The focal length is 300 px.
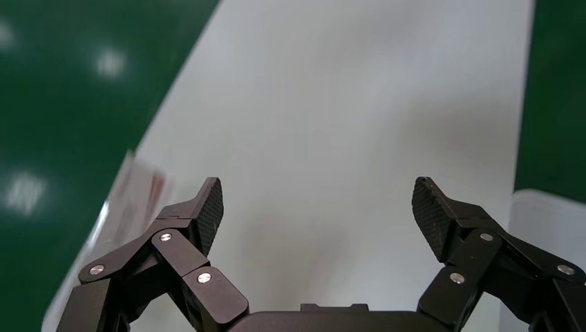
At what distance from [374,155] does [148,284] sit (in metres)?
0.424

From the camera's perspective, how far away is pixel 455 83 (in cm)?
52.1

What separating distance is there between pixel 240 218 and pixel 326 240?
0.427 feet

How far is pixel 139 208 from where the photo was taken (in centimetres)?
42.3

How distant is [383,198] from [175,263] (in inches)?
16.17

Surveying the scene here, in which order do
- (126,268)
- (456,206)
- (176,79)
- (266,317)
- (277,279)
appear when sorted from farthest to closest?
(176,79) > (277,279) > (456,206) > (126,268) > (266,317)

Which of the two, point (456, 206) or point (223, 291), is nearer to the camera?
point (223, 291)

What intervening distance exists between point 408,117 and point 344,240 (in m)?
0.230

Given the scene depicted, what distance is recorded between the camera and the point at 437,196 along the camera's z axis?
0.444 ft

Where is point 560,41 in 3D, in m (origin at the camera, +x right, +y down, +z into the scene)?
(0.496, -0.237, 0.554)

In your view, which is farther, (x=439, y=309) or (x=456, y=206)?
(x=456, y=206)

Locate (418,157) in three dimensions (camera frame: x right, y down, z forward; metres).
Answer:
(0.201, -0.020, 0.483)

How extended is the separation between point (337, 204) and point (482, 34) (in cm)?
42.4

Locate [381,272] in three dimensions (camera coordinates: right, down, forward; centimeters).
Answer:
(12.6, 14.9, 43.4)

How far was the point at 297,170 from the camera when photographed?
46.7cm

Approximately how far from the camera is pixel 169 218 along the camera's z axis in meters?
0.119

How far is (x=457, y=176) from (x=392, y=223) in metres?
0.135

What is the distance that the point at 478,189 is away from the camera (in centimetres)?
47.1

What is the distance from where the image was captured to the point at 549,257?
0.097m

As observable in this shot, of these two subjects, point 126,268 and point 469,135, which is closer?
point 126,268

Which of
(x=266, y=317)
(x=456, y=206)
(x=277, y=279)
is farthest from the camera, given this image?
(x=277, y=279)

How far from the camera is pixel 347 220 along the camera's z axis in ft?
1.483

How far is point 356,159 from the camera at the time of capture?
1.567 feet
